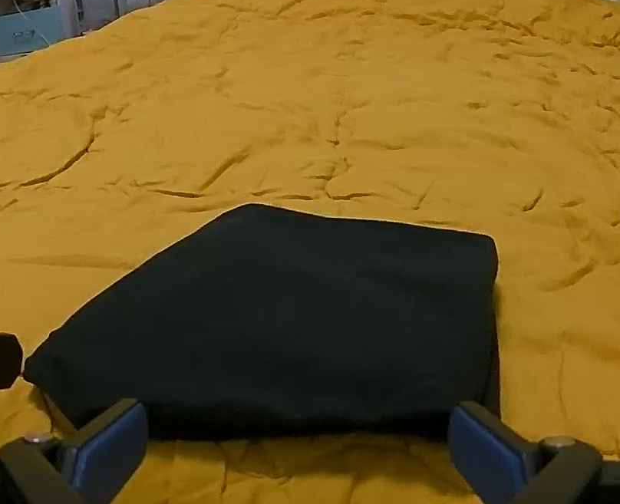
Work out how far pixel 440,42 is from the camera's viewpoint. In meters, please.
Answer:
1.149 m
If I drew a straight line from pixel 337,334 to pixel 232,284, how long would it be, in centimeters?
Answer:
6.6 cm
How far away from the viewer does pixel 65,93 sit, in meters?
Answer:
0.872 m
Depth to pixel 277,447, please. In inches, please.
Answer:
9.1 in
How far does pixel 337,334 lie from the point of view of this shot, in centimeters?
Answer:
25.9 cm
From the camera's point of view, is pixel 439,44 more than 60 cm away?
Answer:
yes
